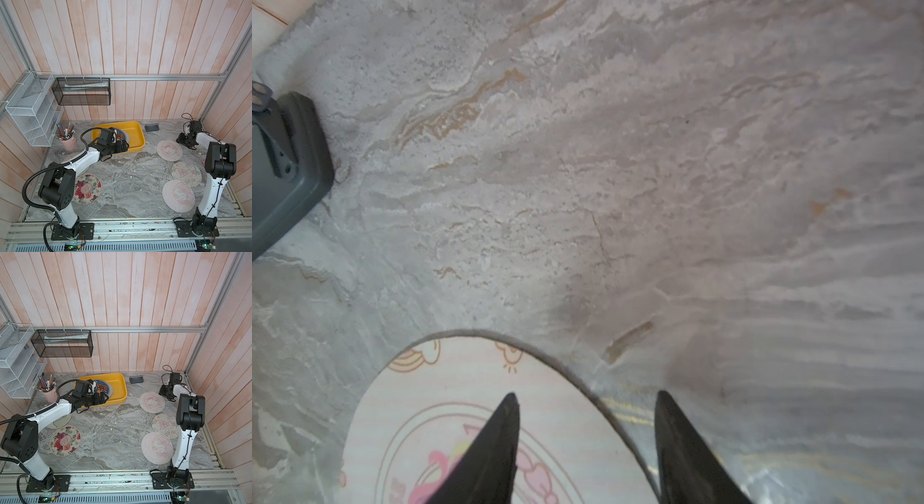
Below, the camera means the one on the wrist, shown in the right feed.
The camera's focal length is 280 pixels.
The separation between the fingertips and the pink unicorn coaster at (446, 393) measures 81 millimetres.
